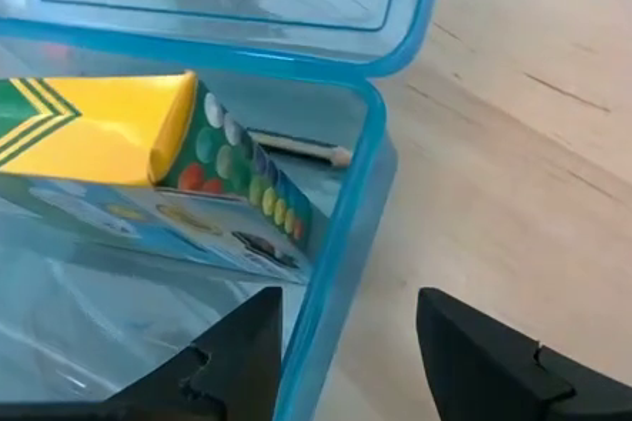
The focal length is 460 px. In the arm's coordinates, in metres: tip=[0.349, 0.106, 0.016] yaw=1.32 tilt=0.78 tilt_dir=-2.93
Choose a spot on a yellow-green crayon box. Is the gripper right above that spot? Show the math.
Yellow-green crayon box: pixel (123, 159)
Where the gripper would land: (390, 318)
Gap right in the picture ~ -0.029 m
Gap up in the picture ~ 0.022 m
Picture right, in the arm's axes = (cos(yaw), sin(yaw)) = (cos(1.32), sin(1.32)) = (0.248, 0.969)
Picture up, in the arm's axes = (-sin(yaw), cos(yaw)) = (-0.969, 0.248)
Move = gap right * picture right + gap up * picture up = -0.029 * (0.248, 0.969) + 0.022 * (-0.969, 0.248) = (-0.029, -0.023) m
Target = tip + move = (0.349, 0.106) + (-0.029, -0.023) = (0.320, 0.083) m
Length of the move = sqrt((-0.029)**2 + (-0.023)**2) = 0.037 m
Lined up (within 0.02 m)? 0.037 >= 0.02, so no
